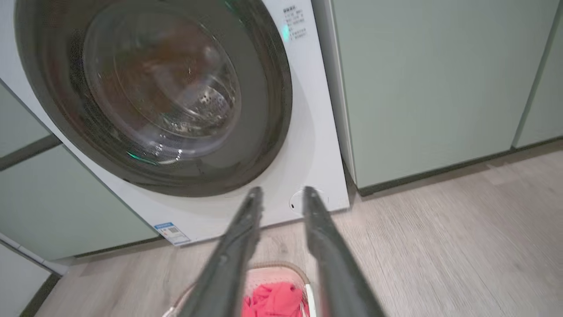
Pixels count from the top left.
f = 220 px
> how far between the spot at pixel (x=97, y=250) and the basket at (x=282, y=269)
roughly 78.5 centimetres
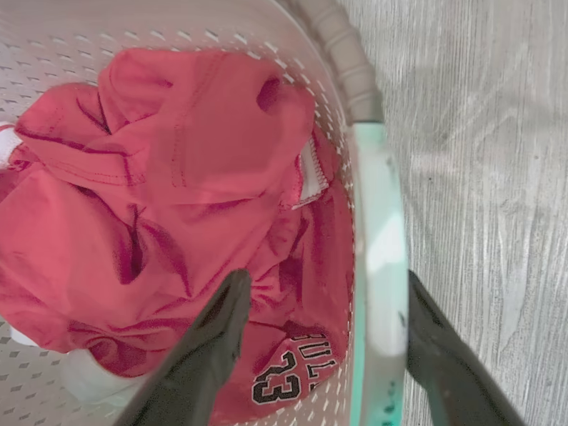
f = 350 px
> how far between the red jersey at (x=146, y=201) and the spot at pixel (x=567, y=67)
roughly 27.2 centimetres
